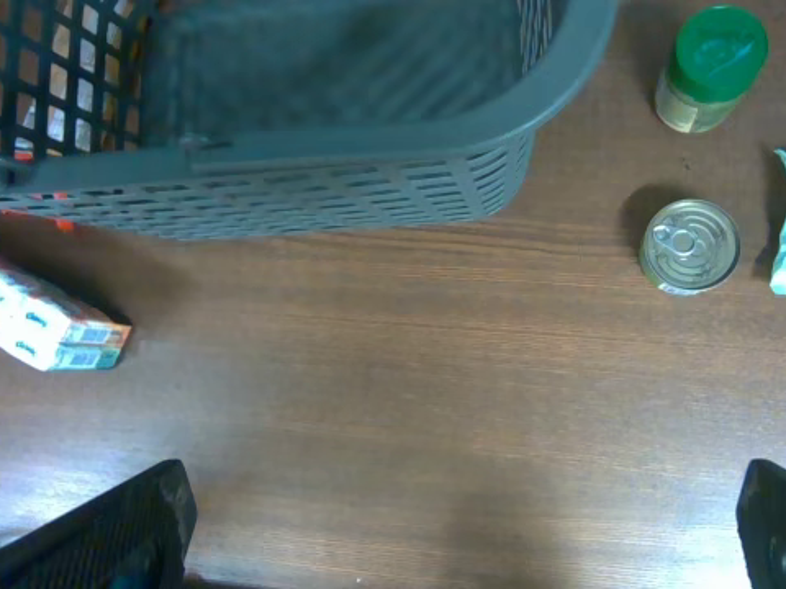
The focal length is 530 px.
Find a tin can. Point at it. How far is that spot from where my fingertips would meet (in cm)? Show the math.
Where the fingertips would meet: at (467, 487), depth ≈ 9.5 cm
Tin can: at (690, 246), depth ≈ 43.0 cm
Forward = object depth - fingertip depth = 43.0 - 9.5 = 33.5 cm
Right of the fingertips ≈ 18.0 cm
Down from the fingertips ≈ -7.3 cm
Straight-line distance = √(forward² + right² + down²) = √(33.5² + 18.0² + (-7.3)²) = 38.7 cm
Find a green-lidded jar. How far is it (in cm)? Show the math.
Pixel: (719, 56)
Opposite edges: (673, 48), (747, 91)
Size in pixels = √((747 - 673)² + (91 - 48)²) = 86 px
Actual size ≈ 6.4 cm
Depth = focal length × actual size / size in pixels = 530 × 6.4 / 86 = 39.4 cm
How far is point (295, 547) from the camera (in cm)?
47.3
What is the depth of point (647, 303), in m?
0.459
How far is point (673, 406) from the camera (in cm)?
44.5
